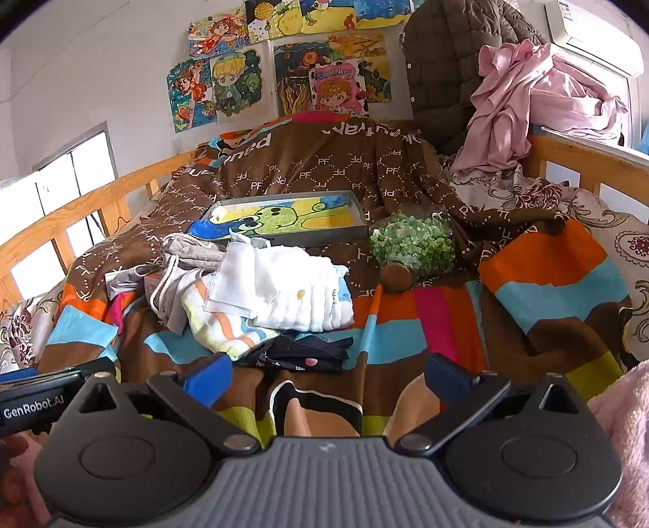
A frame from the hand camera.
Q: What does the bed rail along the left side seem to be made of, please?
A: Wood
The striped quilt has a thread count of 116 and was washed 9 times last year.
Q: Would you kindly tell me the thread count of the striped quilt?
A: 116
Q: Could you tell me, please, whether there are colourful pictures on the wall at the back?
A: Yes, there are several.
Q: Can you estimate how far point (x=392, y=72) is from point (x=346, y=260), in centimetres?
A: around 113.9 centimetres
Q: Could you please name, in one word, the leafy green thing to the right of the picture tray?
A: Plant
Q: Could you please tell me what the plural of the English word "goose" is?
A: Geese
Q: Compare the depth of the point at pixel (x=300, y=284) and the point at pixel (x=300, y=353). Which is farther?
A: the point at pixel (x=300, y=284)
Q: Kindly provide the distance between the striped quilt at pixel (x=548, y=284) and the point at pixel (x=300, y=353). Measure in centimetres.
A: around 29.5 centimetres
Q: How long would a straight line from point (x=291, y=478) to the point at pixel (x=300, y=284) be, in centimetres?
A: around 30.8 centimetres
